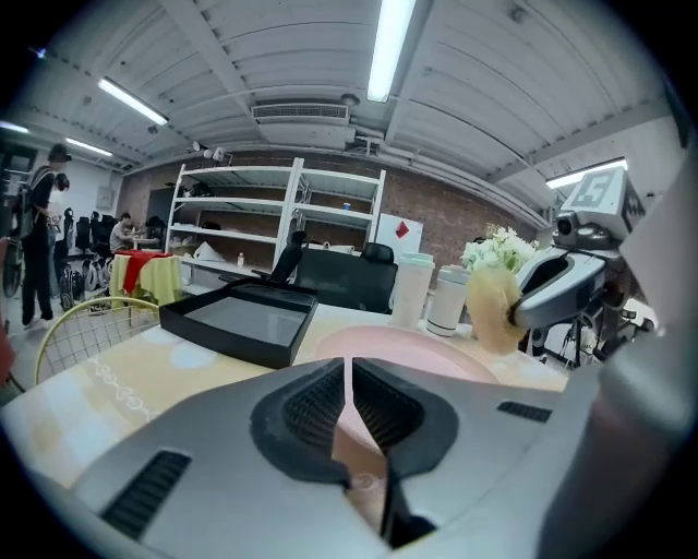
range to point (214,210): 2.222 metres
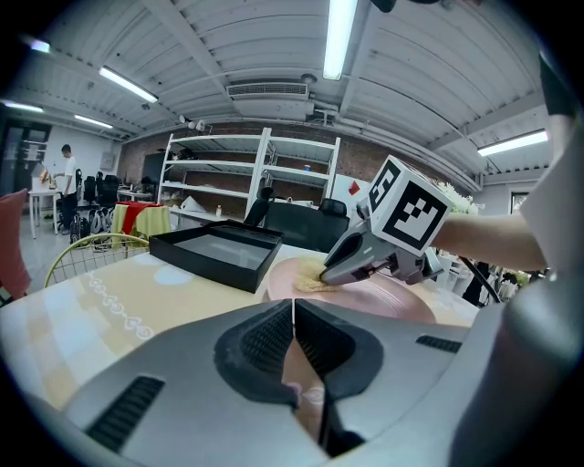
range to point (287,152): 2.120 metres
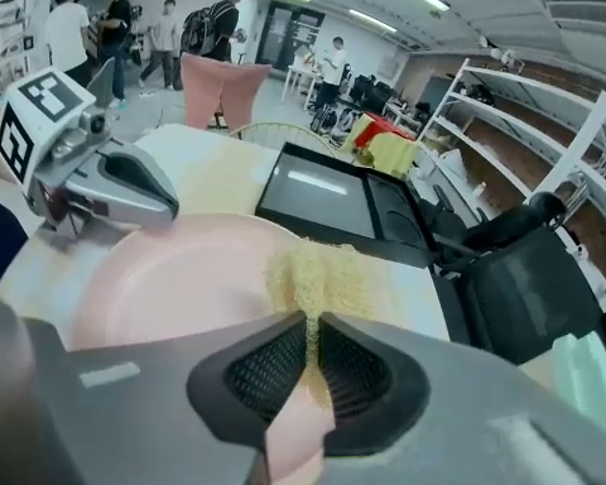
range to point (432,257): 0.282 metres
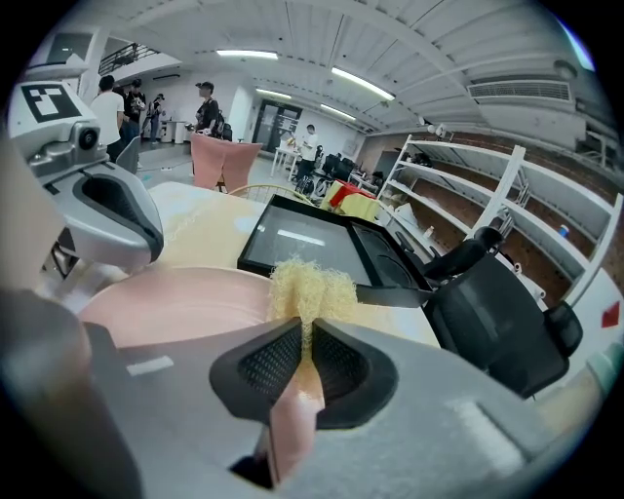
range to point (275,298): 0.121 metres
